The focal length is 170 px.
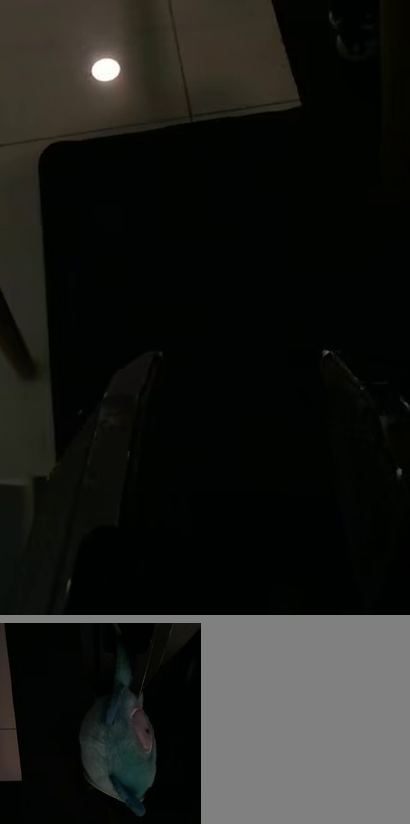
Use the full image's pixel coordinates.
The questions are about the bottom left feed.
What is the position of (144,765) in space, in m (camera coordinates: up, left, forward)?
(-0.020, -0.021, 0.078)

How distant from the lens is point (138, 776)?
0.077m

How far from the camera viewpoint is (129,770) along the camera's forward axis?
7.4cm

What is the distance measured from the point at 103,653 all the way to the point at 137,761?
0.161 ft

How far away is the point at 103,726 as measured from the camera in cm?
7.0

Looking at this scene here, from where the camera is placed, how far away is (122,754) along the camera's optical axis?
0.072 m

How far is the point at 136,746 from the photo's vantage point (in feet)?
0.239

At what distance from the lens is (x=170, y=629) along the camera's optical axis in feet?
0.211

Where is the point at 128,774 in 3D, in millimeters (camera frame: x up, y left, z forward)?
(-23, -13, 75)

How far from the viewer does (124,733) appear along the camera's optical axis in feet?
0.230

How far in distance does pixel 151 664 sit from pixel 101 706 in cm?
2.9

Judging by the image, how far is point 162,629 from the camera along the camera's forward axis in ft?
0.209

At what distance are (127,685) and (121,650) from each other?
15 mm
